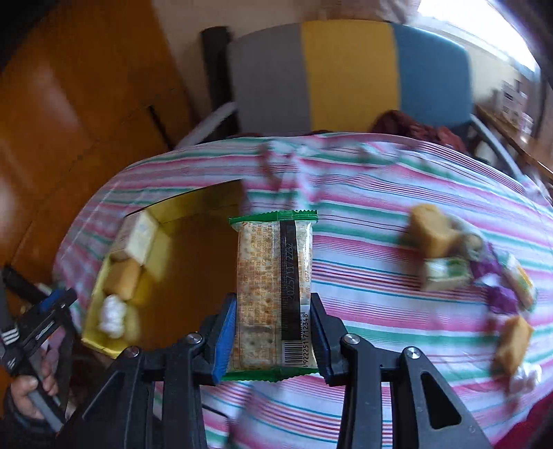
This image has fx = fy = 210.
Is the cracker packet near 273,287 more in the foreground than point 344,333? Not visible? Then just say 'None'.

no

